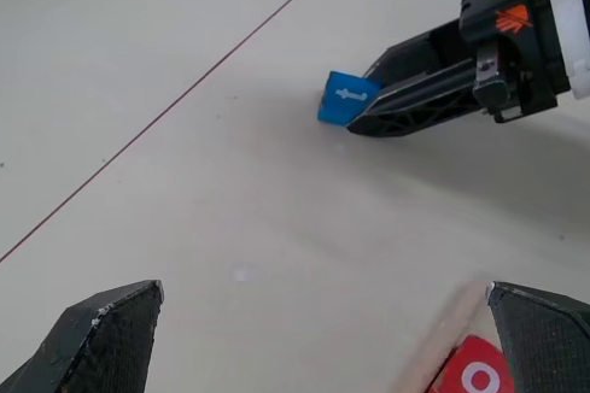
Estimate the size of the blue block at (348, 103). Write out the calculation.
True size ≈ 2.6 cm
Opposite edges: (343, 126), (355, 76)
Size in the image = √((355 - 343)² + (126 - 76)²) = 51 px
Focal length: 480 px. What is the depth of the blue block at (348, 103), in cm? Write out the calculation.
Depth = focal length × true size / size in the image = 480 × 2.6 / 51 = 24.5 cm
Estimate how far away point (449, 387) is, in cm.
17.5
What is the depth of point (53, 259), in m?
0.21
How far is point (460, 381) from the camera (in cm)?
17.6
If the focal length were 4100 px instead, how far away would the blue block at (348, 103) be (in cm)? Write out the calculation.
Depth = focal length × true size / size in the image = 4100 × 2.6 / 51 = 209.0 cm
